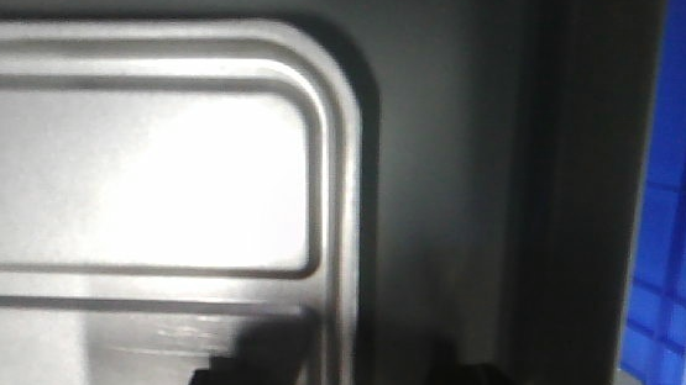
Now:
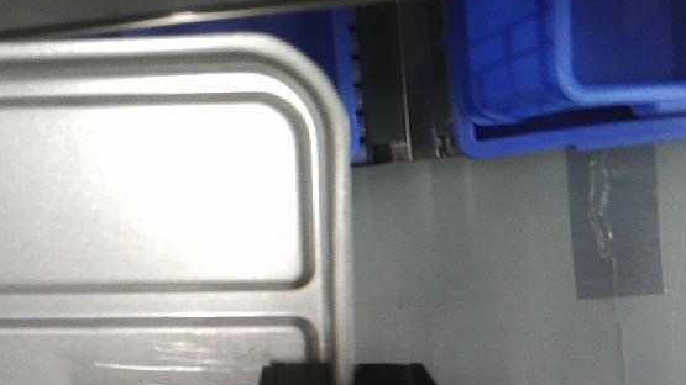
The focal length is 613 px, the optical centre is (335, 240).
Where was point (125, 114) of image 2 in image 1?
[128, 107]
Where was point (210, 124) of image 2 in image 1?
[220, 120]
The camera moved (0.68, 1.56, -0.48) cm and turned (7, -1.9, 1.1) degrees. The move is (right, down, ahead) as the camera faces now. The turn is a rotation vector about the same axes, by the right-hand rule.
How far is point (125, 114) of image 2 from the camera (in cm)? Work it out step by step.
In image 1: (128, 107)
Lens distortion: small
With the camera's turn undone = (128, 107) rotated by (-7, 1.9, -1.1) degrees = (152, 188)
Disparity in y = 188 - 114 = 74 px
Pixels from centre = 188 - 240 = -52 px
Depth = (focal length * move down - pixels from centre * move ahead) / disparity = (613 * 1.56 - (-52) * (-0.48)) / 74 = (956.28 - 24.96) / 74 = 931.32 / 74 = 12.6 cm
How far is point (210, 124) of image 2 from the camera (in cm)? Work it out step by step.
In image 1: (220, 120)
Lens distortion: small
With the camera's turn undone = (220, 120) rotated by (-7, 1.9, -1.1) degrees = (241, 199)
Disparity in y = 199 - 124 = 75 px
Pixels from centre = 199 - 240 = -41 px
Depth = (focal length * move down - pixels from centre * move ahead) / disparity = (613 * 1.56 - (-41) * (-0.48)) / 75 = (956.28 - 19.68) / 75 = 936.6 / 75 = 12.5 cm
